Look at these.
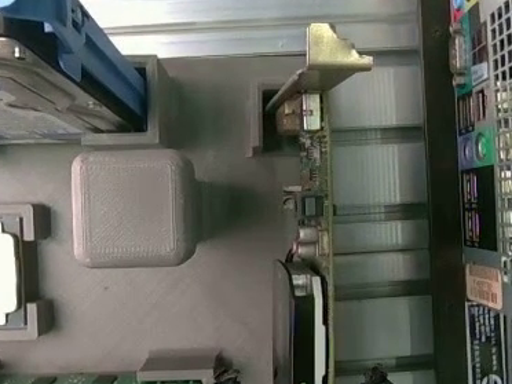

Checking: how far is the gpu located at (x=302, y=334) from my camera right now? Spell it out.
Eight inches
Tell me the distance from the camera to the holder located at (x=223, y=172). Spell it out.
Eleven inches
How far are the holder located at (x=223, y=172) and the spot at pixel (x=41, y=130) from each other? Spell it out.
Three inches
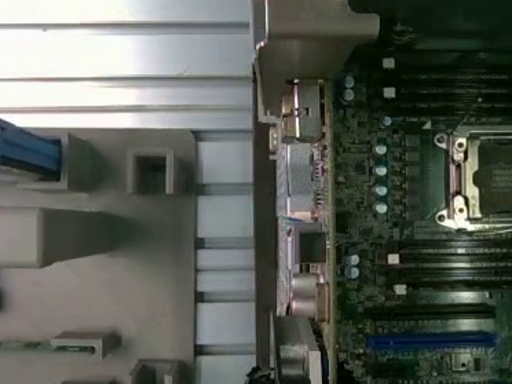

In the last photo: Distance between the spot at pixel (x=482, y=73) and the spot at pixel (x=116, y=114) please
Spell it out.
Eleven inches
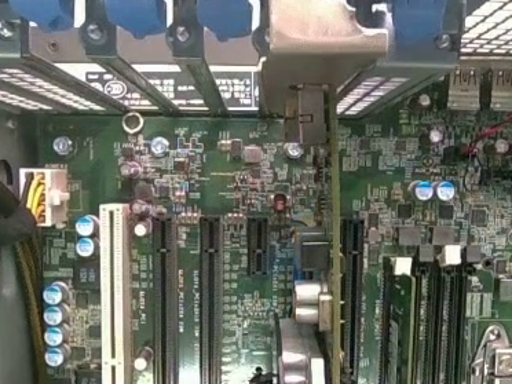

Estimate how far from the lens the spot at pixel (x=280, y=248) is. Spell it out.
Nine inches
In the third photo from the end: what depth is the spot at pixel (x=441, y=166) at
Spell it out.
Ten inches
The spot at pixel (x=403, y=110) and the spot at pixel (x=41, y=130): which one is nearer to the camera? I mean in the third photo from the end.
The spot at pixel (x=41, y=130)
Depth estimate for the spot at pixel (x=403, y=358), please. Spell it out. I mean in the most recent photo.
Nine inches
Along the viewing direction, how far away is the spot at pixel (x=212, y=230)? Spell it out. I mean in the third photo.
Nine inches
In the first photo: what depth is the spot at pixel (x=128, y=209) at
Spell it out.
Five inches
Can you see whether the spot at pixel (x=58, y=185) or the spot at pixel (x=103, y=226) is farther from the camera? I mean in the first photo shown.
The spot at pixel (x=58, y=185)
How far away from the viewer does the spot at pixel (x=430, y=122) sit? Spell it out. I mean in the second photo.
Fifteen inches
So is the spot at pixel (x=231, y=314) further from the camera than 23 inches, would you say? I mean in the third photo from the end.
No
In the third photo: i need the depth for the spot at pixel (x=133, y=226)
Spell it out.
Nine inches
